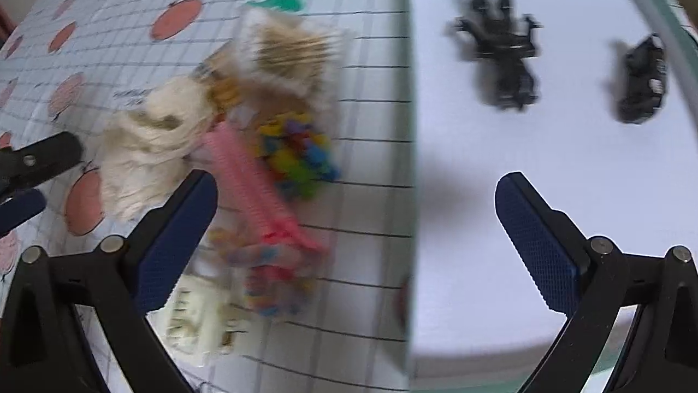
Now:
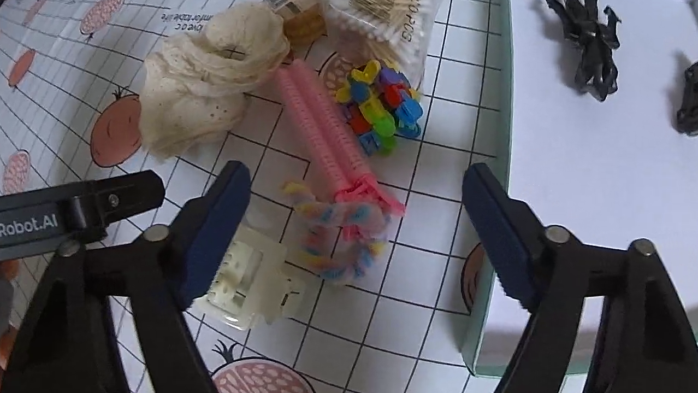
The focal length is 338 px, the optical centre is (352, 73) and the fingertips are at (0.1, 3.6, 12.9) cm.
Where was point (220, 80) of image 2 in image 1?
[158, 148]
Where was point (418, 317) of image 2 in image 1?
[360, 347]
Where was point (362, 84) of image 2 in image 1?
[272, 139]
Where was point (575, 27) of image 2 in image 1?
[484, 44]
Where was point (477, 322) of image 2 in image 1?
[409, 348]
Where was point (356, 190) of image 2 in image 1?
[278, 235]
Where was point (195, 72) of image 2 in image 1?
[137, 144]
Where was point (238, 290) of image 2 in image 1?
[197, 333]
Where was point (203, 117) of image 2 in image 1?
[149, 182]
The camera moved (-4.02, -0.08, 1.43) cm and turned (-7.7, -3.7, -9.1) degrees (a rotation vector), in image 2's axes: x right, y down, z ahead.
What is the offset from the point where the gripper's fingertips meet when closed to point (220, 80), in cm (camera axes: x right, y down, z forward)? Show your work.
Same point in image 1: (158, 148)
Lens distortion: too large to triangulate
Estimated depth ≈ 17.9 cm
Right of the camera ≈ -7.3 cm
Down from the camera ≈ 0.4 cm
From the fingertips = (right, down, depth) - fingertips = (-7.3, 0.4, 17.9) - (0.1, 3.6, 12.9) = (-7.4, -3.2, 5.0) cm
Between the fingers? no
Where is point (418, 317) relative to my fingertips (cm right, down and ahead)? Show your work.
Same point in image 1: (360, 347)
Lens distortion: too large to triangulate
Estimated depth ≈ 13.2 cm
Right of the camera ≈ 3.3 cm
Down from the camera ≈ 12.0 cm
From the fingertips = (right, down, depth) - fingertips = (3.3, 12.0, 13.2) - (0.1, 3.6, 12.9) = (3.2, 8.4, 0.3) cm
Between the fingers? no
